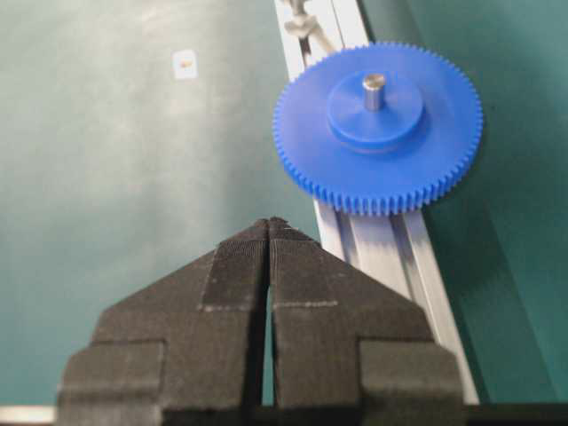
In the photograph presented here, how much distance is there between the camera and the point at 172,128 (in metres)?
0.432

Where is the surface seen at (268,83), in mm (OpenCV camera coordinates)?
(-9, -104, 438)

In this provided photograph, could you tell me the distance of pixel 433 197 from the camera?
12.30 inches

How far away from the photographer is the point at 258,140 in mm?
411

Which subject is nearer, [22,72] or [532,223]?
[532,223]

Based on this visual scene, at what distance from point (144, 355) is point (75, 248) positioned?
1.094 ft

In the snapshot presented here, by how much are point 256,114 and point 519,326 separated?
0.753ft

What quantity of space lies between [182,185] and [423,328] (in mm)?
334

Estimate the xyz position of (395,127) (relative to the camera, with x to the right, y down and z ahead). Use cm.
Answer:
(6.3, -5.2, 31.6)

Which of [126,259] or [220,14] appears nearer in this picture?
[126,259]

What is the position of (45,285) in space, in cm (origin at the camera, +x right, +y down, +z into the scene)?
(-15.5, 4.2, 37.9)

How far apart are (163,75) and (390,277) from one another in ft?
0.840

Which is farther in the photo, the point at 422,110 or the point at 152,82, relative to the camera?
the point at 152,82

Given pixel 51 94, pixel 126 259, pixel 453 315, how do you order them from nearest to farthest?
pixel 453 315 < pixel 126 259 < pixel 51 94

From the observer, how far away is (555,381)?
0.968ft

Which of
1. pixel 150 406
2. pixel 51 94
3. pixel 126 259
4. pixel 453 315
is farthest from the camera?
pixel 51 94

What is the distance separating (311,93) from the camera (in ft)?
1.145

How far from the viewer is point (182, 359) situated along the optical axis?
0.079 m

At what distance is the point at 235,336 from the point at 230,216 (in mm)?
292

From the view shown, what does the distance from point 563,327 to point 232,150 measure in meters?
0.237

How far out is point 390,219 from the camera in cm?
34.3

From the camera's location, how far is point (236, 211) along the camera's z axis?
383 millimetres

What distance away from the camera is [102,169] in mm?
423
